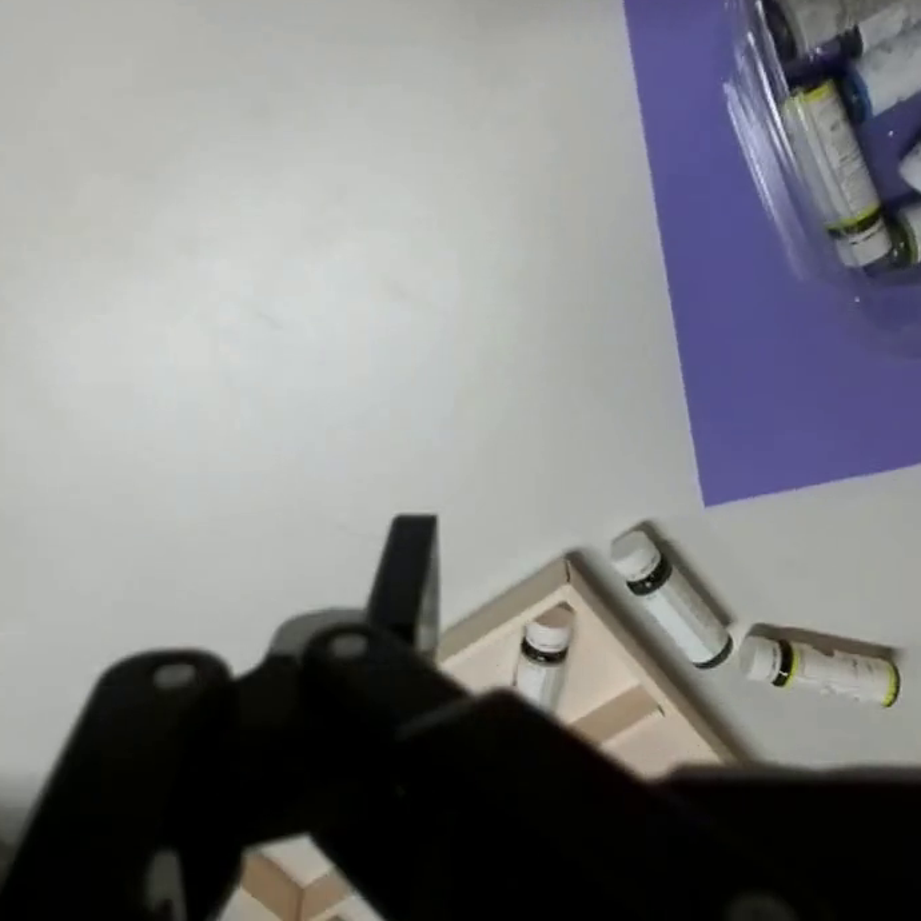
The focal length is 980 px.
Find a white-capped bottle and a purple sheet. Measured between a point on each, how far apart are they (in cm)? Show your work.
White-capped bottle: at (662, 589), depth: about 46.6 cm
Purple sheet: at (817, 411), depth: about 45.5 cm
Difference across the image: about 11.0 cm
Depth difference = 46.6 - 45.5 = 1.1 cm
Distance = sqrt(difference across the image^2 + depth difference^2) = sqrt(11.0^2 + 1.1^2) = 11.1 cm
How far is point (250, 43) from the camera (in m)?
0.384
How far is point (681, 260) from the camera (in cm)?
42.5
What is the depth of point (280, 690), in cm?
11.4
